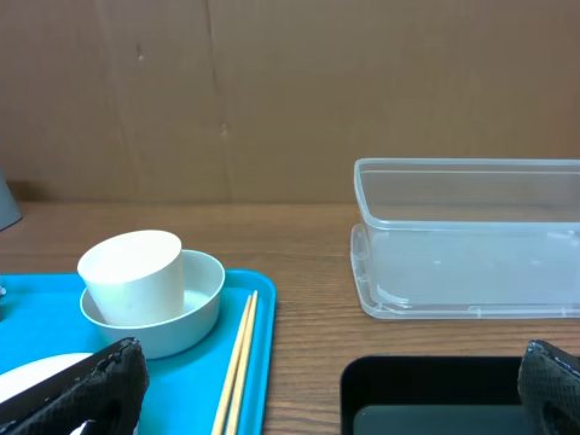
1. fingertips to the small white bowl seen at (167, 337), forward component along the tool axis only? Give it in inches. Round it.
7
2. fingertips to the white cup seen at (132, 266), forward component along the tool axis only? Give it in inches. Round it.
8
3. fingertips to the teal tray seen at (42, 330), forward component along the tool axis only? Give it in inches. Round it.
8
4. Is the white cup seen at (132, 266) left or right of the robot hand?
left
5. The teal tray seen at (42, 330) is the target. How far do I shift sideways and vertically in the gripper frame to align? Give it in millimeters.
272 left, 178 down
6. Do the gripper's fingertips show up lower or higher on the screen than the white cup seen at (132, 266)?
lower
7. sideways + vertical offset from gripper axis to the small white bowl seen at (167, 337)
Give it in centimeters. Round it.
14 left, 15 down
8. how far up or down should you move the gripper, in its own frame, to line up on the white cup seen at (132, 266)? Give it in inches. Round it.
4 down
